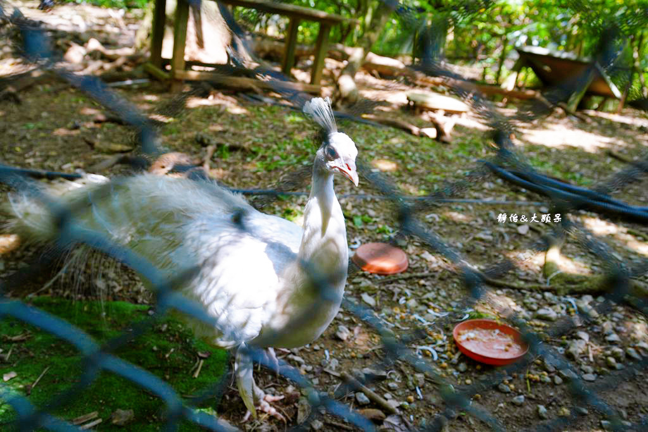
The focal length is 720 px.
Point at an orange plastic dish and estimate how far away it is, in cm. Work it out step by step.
Location: (490, 341)
Opposite edges: (452, 331), (528, 350)
Span in the image = sqrt((528 - 452)^2 + (350 - 331)^2) = 78 px
Physical span ≈ 20.0 cm
Distance from the camera = focal length * physical span / span in the image = 720 * 20.0 / 78 = 184.6 cm
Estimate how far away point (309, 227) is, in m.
1.392
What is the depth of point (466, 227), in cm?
250.3
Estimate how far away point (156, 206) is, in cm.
170.1
